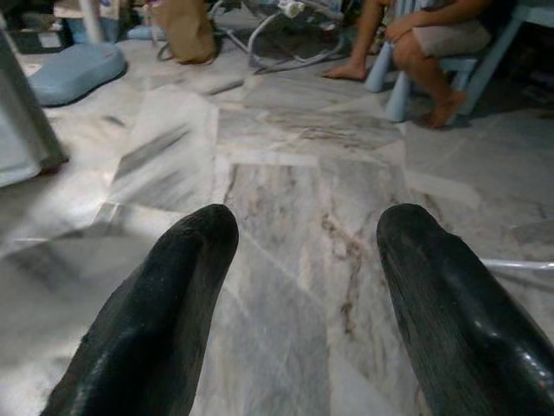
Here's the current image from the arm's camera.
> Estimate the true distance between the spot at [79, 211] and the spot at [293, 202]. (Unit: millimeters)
Approximately 630 mm.
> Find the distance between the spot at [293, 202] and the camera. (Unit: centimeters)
111.5 cm or so.
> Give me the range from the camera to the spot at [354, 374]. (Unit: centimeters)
It's roughly 79.5 cm from the lens.
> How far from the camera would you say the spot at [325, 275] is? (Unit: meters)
Its depth is about 0.952 m.
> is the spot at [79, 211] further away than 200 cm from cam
Nope.
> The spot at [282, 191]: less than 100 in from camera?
Yep.
